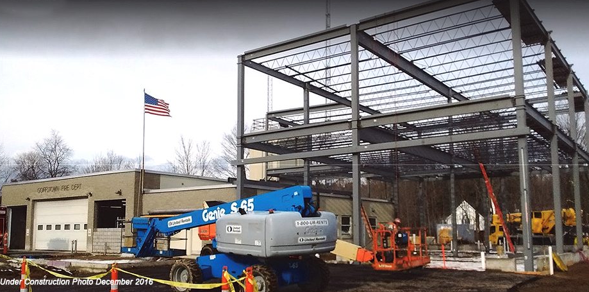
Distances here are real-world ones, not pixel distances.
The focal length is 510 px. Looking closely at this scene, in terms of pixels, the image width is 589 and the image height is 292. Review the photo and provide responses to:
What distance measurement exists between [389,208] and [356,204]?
1911 centimetres

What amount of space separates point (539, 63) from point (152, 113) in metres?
21.2

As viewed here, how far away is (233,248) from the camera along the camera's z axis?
39.8ft

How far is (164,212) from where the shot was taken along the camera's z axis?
27.2m

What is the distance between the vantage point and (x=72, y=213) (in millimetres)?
34297

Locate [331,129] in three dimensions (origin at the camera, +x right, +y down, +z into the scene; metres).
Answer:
(1.67, -0.75, 23.02)

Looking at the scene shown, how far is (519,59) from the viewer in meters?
18.6

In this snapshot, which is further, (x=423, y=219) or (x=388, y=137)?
(x=423, y=219)

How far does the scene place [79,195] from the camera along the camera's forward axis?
33.3 metres

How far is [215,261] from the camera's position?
43.2ft

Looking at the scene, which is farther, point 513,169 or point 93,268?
point 513,169

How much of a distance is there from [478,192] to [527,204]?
129ft

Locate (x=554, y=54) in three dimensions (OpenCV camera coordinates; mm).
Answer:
(12639, -4420, 24899)

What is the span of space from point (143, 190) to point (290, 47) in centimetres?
1296

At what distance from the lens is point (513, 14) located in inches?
746

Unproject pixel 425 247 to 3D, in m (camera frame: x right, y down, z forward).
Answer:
(4.19, 3.23, 16.33)

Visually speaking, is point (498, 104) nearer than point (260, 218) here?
No

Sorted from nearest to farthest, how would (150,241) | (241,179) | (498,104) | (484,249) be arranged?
(150,241), (498,104), (241,179), (484,249)

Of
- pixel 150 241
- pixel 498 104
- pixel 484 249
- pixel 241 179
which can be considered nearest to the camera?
pixel 150 241

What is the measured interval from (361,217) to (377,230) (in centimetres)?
616

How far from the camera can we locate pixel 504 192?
116ft

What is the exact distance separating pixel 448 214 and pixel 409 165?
28.2 metres

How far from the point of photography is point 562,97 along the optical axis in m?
31.4
